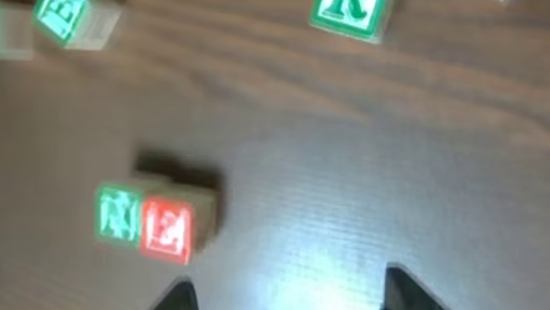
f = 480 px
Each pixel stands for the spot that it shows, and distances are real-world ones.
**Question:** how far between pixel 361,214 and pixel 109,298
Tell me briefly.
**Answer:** Pixel 361,214 and pixel 109,298 are 0.181 m apart.

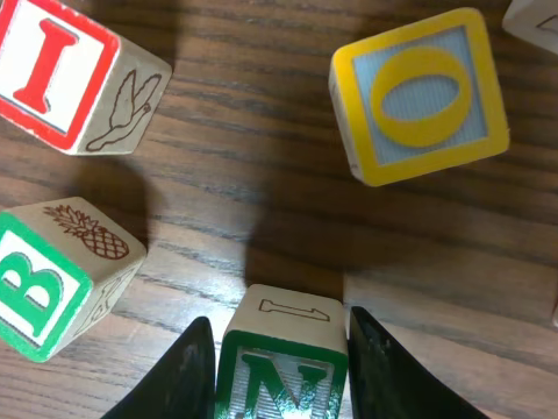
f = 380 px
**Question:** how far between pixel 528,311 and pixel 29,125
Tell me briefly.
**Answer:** Pixel 528,311 and pixel 29,125 are 0.142 m apart.

